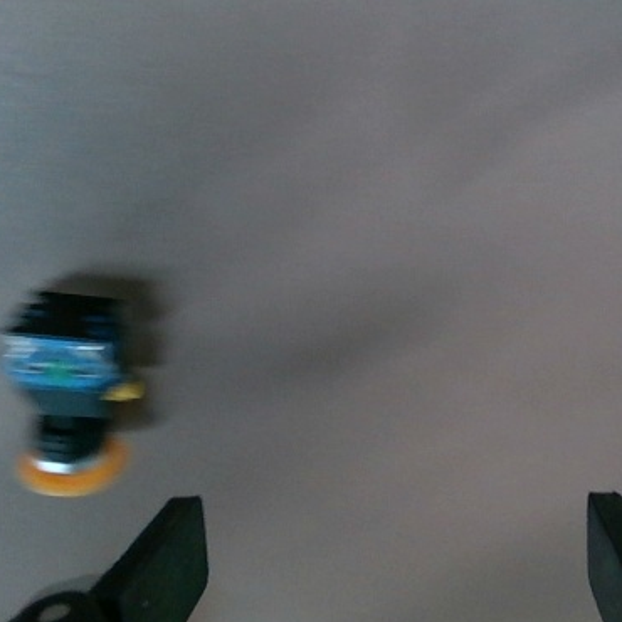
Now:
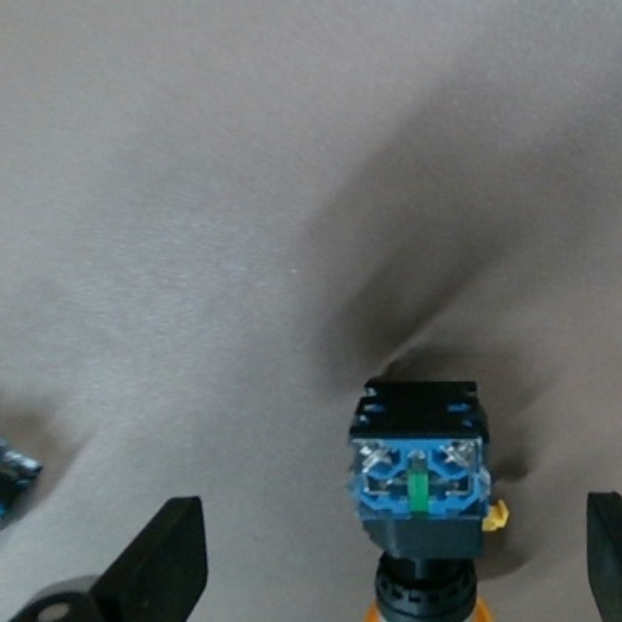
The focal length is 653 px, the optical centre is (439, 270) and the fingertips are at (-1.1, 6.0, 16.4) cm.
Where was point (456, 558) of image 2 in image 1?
[89, 417]
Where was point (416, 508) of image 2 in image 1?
[57, 384]
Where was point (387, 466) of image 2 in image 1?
[37, 355]
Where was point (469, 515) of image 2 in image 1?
[97, 390]
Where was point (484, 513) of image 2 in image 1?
[109, 390]
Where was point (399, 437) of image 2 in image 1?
[42, 337]
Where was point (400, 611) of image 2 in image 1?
[47, 448]
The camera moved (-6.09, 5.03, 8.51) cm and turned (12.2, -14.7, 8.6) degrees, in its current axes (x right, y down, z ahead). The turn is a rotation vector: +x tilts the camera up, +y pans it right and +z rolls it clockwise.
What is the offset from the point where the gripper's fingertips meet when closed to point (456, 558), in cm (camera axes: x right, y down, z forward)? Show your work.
Same point in image 1: (89, 417)
Lens distortion: small
With the camera's turn undone = (89, 417) rotated by (-12.2, 14.7, -8.6) degrees = (299, 590)
Shift in x = 299 - 456 = -157 px
Pixels from centre = 299 - 439 = -140 px
Depth = (focal length * move right - pixels from centre * move ahead) / shift = (653 * (-6.09) - (-140) * 8.51) / (-157) = (-3976.77 - (-1191.4)) / (-157) = -2785.37 / (-157) = 17.7 cm
Right of the camera = (x - centre x) * depth / focal length = (456 - 439) * 17.7 / 653 = 0.5 cm
Down from the camera = (y - centre y) * depth / focal length = (558 - 270) * 17.7 / 653 = 7.8 cm
Offset = (right, down, depth) - fingertips = (0.5, 7.8, 17.7) - (-1.1, 6.0, 16.4) = (1.6, 1.8, 1.3) cm
Would closing now pinch that exact spot? no
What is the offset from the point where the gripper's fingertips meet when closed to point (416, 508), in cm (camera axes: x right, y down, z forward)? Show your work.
Same point in image 1: (57, 384)
Lens distortion: small
With the camera's turn undone = (57, 384) rotated by (-12.2, 14.7, -8.6) degrees = (269, 558)
Shift in x = 269 - 416 = -147 px
Pixels from centre = 269 - 439 = -170 px
Depth = (focal length * move right - pixels from centre * move ahead) / shift = (653 * (-6.09) - (-170) * 8.51) / (-147) = (-3976.77 - (-1446.7)) / (-147) = -2530.07 / (-147) = 17.2 cm
Right of the camera = (x - centre x) * depth / focal length = (416 - 439) * 17.2 / 653 = -0.6 cm
Down from the camera = (y - centre y) * depth / focal length = (508 - 270) * 17.2 / 653 = 6.3 cm
Offset = (right, down, depth) - fingertips = (-0.6, 6.3, 17.2) - (-1.1, 6.0, 16.4) = (0.5, 0.3, 0.8) cm
Would closing now pinch that exact spot? maybe
